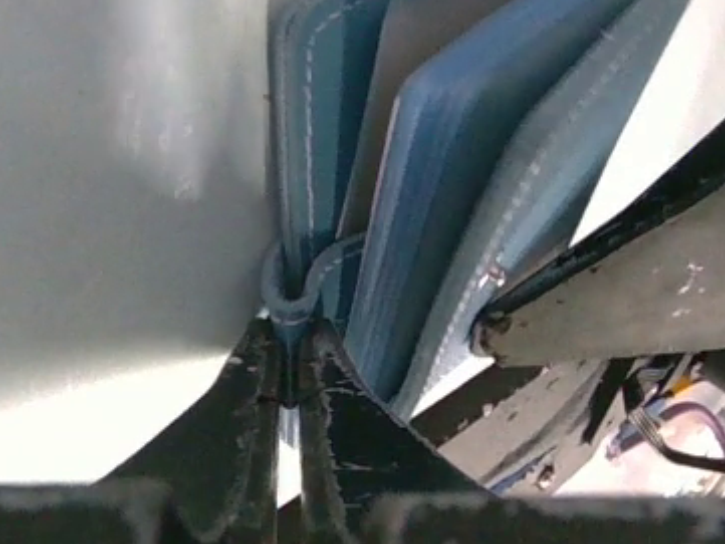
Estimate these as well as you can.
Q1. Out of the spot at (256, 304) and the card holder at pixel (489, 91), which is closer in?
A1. The card holder at pixel (489, 91).

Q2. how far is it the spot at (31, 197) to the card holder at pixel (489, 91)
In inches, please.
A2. Approximately 2.5 inches.

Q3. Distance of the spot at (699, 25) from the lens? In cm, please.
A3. Approximately 22.8 centimetres.

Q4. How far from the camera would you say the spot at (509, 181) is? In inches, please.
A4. Approximately 5.2 inches.

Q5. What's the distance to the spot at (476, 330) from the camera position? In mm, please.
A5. Approximately 170 millimetres.

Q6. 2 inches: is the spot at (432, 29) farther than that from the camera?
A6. Yes.

